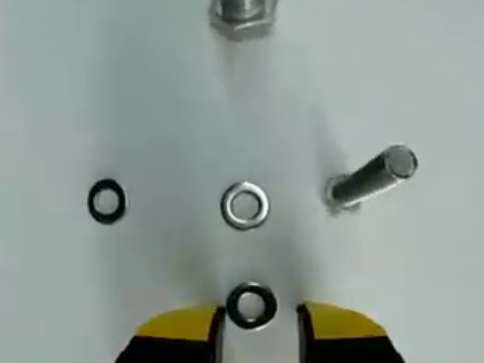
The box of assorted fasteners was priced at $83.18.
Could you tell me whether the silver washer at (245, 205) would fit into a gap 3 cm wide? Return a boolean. true
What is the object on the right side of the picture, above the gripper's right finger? It is a metal bolt or screw standing on the pale surface.
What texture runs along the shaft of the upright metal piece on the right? Ridged screw threads
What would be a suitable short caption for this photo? Gripper over scattered metal hardware
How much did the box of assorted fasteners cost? The box of assorted fasteners cost $83.18.
